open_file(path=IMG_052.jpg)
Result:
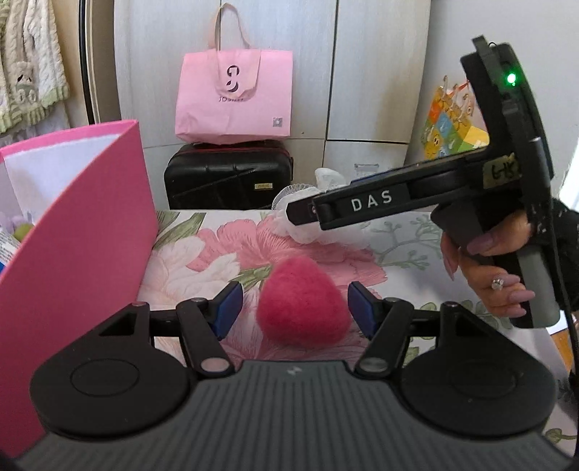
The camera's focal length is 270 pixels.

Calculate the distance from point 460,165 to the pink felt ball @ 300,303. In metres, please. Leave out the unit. 0.112
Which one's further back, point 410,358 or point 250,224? point 250,224
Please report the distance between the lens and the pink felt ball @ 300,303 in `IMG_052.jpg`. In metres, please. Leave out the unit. 0.149
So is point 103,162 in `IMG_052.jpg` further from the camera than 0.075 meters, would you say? Yep.
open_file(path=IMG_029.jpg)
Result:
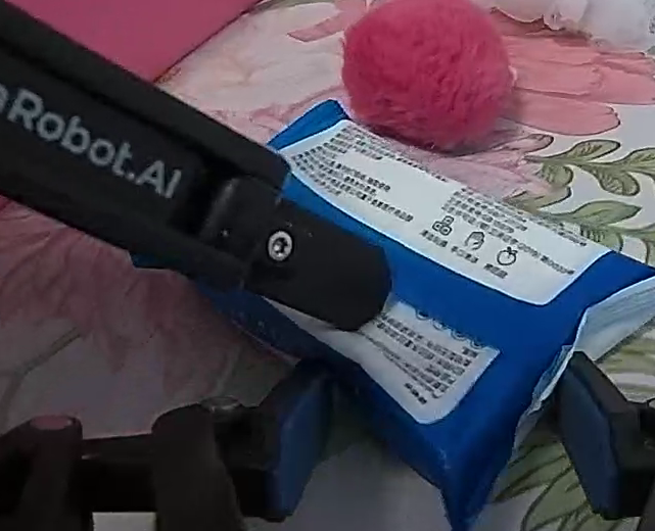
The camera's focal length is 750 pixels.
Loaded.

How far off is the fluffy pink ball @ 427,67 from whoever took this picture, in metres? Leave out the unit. 0.234
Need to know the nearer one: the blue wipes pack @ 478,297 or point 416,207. blue wipes pack @ 478,297
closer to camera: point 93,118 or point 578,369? point 93,118
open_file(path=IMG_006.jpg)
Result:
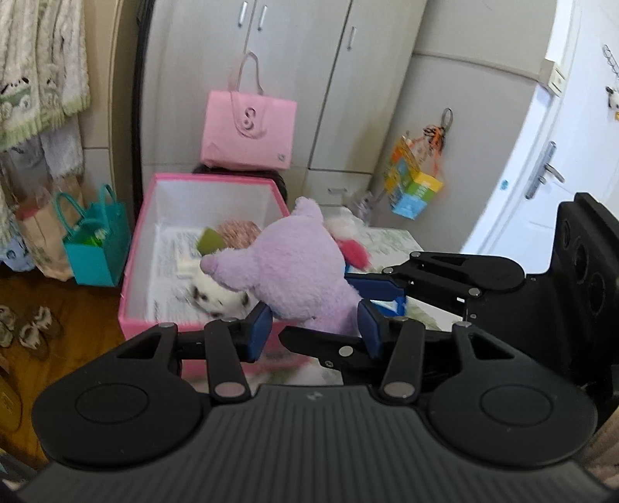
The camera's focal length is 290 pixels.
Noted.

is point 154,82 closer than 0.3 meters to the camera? Nope.
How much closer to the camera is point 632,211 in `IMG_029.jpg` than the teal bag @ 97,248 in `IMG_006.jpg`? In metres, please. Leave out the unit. 0.534
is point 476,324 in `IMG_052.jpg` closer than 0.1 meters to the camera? Yep.
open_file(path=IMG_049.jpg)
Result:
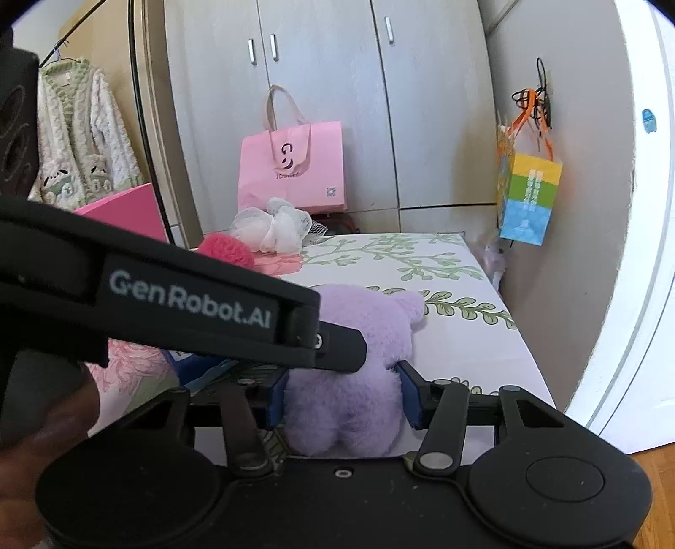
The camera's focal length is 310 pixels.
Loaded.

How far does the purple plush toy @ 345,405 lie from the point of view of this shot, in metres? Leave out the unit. 0.115
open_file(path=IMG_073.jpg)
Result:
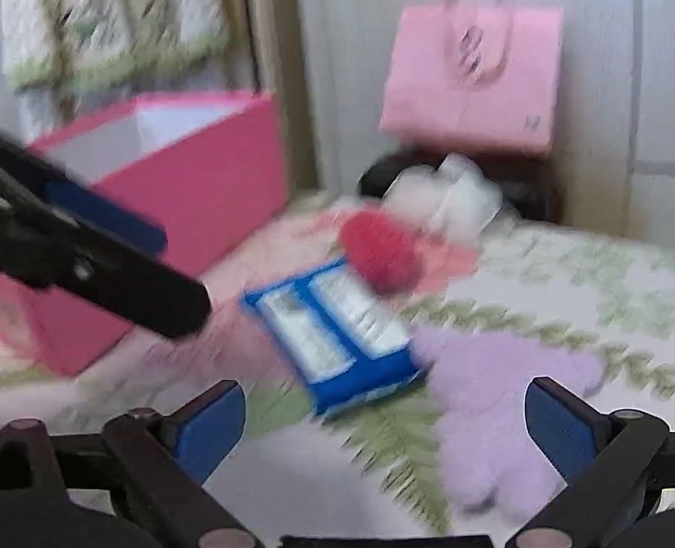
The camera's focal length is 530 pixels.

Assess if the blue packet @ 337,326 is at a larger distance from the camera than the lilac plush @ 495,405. Yep.
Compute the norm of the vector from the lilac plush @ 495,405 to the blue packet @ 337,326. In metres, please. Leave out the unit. 0.115
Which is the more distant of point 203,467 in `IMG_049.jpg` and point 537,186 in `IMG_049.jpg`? point 537,186 in `IMG_049.jpg`
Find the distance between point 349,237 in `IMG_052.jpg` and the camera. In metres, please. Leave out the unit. 0.243
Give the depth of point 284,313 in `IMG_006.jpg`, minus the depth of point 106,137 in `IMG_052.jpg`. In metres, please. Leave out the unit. -0.034
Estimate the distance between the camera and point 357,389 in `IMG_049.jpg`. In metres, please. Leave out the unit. 0.118
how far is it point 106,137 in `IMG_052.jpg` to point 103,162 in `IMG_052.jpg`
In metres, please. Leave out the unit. 0.072
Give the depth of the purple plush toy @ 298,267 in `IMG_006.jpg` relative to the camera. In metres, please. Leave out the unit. 0.153
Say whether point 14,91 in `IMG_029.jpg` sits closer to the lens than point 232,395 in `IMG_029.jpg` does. Yep.
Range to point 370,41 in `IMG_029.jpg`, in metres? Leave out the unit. 0.243
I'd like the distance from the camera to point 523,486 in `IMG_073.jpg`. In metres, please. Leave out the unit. 0.195
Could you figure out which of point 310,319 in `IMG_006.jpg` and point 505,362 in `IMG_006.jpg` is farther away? point 310,319 in `IMG_006.jpg`
